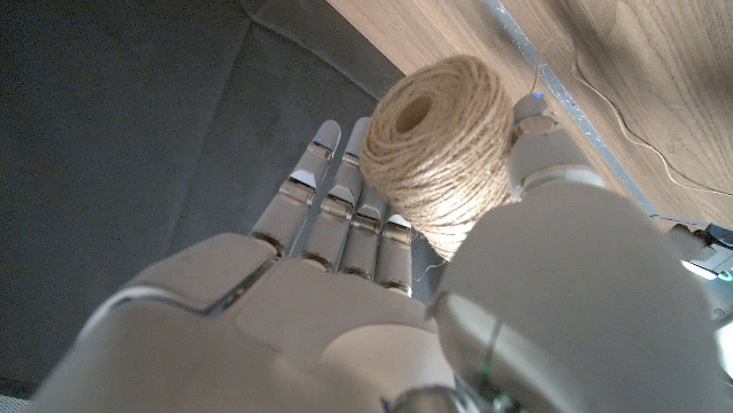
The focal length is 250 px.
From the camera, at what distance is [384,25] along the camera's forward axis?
44.7 cm

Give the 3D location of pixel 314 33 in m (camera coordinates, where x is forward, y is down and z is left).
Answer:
(0.479, -0.315, 0.106)

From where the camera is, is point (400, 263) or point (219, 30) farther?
point (219, 30)

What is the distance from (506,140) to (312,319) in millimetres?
83

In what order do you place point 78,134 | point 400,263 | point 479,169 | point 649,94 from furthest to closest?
point 78,134
point 649,94
point 400,263
point 479,169

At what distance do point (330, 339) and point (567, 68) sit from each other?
42.5 cm

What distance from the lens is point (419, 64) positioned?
49.1 cm

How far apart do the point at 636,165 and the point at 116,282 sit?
925mm

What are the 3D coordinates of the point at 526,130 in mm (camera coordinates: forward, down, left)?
(88, -27, -54)

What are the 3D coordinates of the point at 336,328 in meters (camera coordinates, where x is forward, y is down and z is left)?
(0.061, 0.025, 0.008)

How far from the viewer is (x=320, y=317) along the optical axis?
0.062m

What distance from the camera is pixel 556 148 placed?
0.252ft

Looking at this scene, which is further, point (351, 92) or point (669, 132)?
point (351, 92)

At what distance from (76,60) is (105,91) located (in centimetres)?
5.0

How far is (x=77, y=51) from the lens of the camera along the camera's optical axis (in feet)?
1.303

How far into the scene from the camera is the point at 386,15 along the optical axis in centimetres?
42.0

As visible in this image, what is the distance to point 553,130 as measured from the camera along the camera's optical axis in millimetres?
83

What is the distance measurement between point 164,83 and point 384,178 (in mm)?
521

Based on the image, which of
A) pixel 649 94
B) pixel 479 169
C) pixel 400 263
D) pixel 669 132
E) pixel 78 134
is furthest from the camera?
pixel 78 134

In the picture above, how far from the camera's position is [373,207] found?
0.408 ft

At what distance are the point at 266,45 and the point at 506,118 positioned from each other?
50.9 cm

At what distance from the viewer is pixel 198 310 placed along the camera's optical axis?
0.055m
